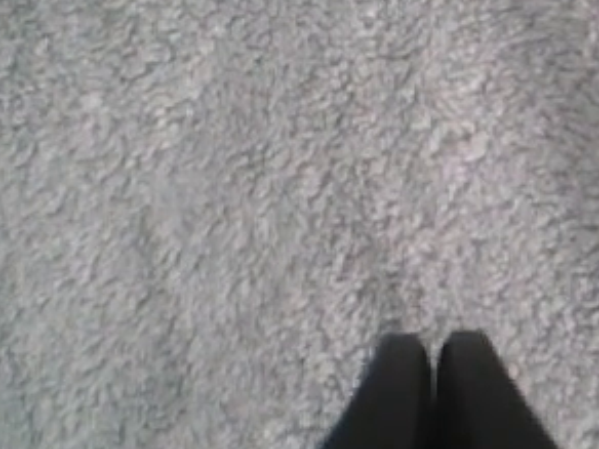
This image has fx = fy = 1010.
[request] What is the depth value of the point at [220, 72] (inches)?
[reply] 7.2
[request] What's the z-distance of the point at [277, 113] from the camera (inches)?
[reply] 7.1
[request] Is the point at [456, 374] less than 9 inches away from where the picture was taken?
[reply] Yes.
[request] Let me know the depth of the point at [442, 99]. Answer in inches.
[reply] 6.8
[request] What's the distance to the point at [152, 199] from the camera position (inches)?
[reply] 7.5
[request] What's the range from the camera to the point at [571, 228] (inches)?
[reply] 6.6
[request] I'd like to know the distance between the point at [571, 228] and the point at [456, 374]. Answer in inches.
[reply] 2.9
